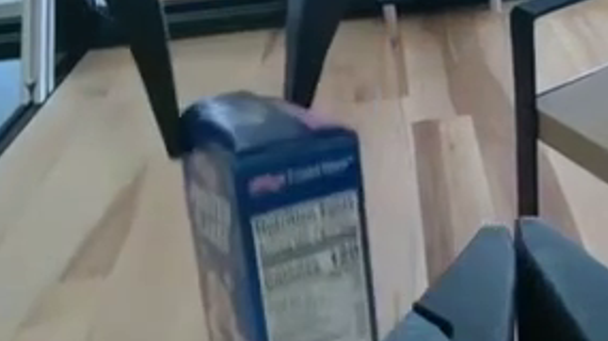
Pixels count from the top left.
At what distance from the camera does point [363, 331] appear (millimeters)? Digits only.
274
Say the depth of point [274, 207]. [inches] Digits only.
9.5
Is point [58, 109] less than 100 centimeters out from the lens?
Yep
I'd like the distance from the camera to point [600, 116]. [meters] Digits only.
0.204
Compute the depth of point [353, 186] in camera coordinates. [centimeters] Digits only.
25.2
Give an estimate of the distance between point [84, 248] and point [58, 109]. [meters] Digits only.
0.219
